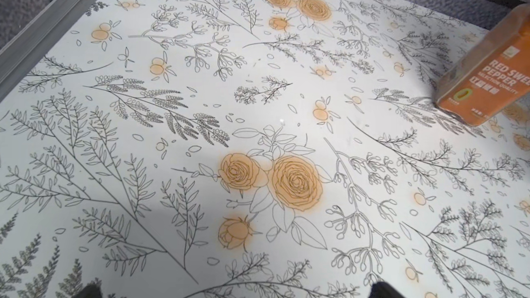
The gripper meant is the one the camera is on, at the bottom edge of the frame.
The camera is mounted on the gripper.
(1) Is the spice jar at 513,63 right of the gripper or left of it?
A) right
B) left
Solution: A)
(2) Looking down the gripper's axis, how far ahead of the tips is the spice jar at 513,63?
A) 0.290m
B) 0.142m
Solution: B)
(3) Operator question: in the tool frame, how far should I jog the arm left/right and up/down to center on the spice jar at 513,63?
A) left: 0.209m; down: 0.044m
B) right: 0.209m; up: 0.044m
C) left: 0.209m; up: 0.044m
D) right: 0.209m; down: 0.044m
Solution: B)
